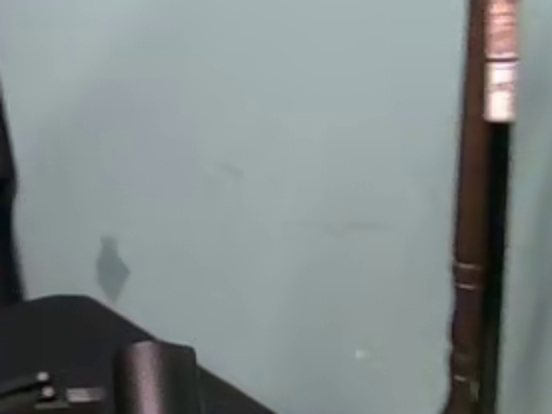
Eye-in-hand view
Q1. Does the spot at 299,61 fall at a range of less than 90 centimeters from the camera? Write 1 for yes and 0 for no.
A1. 1

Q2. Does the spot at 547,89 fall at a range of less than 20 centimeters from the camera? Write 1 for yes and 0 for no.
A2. 0

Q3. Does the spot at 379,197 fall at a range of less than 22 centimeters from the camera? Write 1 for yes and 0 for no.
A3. 0

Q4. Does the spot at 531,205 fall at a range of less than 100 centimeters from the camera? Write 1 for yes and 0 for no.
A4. 1

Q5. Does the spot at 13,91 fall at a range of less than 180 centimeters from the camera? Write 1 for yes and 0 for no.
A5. 1

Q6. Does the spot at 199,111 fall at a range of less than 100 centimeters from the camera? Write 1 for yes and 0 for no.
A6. 1

